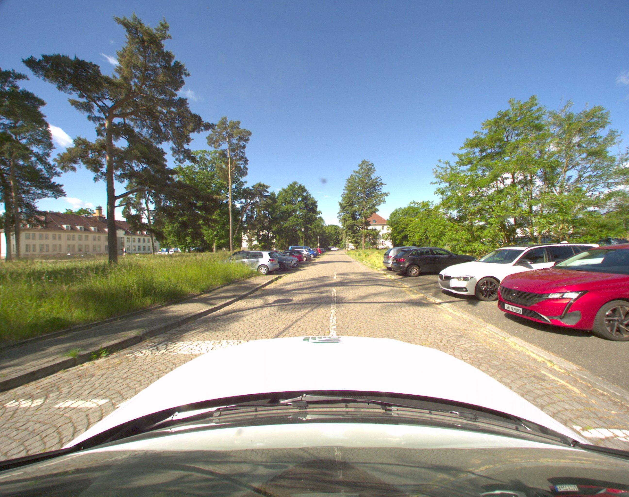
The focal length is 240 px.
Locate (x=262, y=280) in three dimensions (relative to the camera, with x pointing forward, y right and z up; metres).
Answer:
(11.20, -2.69, -1.58)

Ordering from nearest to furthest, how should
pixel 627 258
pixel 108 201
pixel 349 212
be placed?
pixel 627 258 < pixel 108 201 < pixel 349 212

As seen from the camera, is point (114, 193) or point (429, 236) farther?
point (429, 236)

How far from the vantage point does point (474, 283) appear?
252 inches

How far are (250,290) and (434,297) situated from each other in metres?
6.30

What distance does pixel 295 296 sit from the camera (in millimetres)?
7732

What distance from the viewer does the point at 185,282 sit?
7.98m

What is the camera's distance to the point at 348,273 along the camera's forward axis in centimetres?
1412

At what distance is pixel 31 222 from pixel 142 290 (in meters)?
52.8

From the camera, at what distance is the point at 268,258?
1440cm

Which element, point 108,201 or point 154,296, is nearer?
point 154,296

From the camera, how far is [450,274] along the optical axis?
7.04 metres

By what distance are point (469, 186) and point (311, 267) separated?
12.5m

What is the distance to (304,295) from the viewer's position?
7809 mm

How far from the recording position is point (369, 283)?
1002 cm

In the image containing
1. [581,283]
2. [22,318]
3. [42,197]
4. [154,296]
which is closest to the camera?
[581,283]

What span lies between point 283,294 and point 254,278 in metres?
4.20

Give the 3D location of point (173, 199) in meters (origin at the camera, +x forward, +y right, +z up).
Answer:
(16.45, -10.15, 3.25)

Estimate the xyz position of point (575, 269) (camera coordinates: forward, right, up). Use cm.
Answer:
(442, 482, -43)

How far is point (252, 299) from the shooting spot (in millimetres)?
7626

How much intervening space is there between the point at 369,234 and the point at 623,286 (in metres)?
70.8

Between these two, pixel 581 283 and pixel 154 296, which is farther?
pixel 154 296

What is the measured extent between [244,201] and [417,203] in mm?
51376
